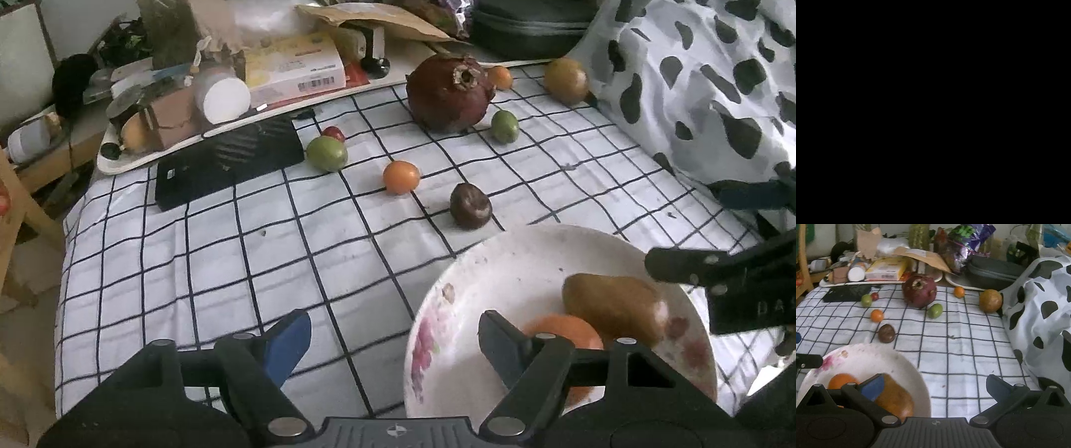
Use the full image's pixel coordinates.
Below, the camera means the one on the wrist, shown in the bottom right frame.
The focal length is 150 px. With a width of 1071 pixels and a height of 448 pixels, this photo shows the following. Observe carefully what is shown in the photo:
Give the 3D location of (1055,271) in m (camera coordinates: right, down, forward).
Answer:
(0.293, -0.159, 0.264)

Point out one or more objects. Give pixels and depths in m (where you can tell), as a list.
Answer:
- white floral plate (863, 357): 0.227 m
- cow-print cloth (1062, 318): 0.241 m
- large dark red pomegranate (919, 290): 0.302 m
- dark round fruit (886, 333): 0.266 m
- wooden chair (803, 251)
- brown oval fruit (894, 399): 0.162 m

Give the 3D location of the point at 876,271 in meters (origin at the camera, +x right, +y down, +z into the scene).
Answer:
(-0.170, -0.193, 0.413)

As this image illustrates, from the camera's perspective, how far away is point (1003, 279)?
1.156 ft

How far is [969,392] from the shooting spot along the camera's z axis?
21.4 centimetres

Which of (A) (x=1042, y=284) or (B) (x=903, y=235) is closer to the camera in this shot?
(A) (x=1042, y=284)

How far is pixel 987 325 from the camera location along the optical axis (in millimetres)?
316

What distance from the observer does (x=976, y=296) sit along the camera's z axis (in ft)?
1.304

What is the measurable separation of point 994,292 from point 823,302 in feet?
1.506

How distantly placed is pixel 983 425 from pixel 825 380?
0.242m

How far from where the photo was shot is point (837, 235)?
2.366 ft

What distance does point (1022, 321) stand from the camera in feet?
0.895

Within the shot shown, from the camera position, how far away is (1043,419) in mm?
47

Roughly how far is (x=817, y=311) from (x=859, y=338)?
18.8cm

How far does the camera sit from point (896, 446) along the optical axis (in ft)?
0.134

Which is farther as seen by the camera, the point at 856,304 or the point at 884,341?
the point at 856,304

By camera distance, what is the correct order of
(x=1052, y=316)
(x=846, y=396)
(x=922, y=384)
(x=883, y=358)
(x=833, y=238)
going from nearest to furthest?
(x=846, y=396) < (x=922, y=384) < (x=883, y=358) < (x=1052, y=316) < (x=833, y=238)
